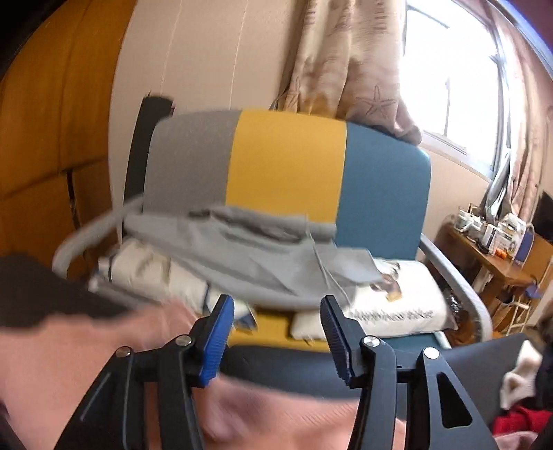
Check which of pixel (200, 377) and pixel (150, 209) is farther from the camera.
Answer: Looks like pixel (150, 209).
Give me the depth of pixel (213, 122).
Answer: That's 25.8 inches.
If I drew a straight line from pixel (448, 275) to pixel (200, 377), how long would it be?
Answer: I'd say 29.5 inches.
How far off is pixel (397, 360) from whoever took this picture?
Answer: Roughly 2.5 inches from the viewpoint.
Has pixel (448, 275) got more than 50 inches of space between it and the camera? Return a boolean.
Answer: false
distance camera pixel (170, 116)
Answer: 30.5 inches.
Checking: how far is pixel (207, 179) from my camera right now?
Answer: I'd estimate 26.8 inches.
